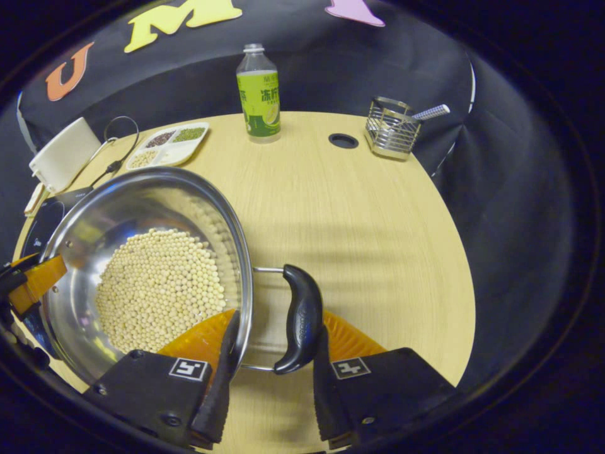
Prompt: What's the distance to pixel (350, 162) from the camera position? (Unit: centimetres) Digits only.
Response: 31

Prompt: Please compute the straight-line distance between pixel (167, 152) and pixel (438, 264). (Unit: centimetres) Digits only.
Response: 48

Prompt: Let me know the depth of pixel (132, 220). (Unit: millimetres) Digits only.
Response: 183

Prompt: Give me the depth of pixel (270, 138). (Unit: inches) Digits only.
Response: 13

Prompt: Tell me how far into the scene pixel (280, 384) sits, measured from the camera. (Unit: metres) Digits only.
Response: 0.13

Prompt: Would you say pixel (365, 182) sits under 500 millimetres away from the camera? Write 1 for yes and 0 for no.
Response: 1

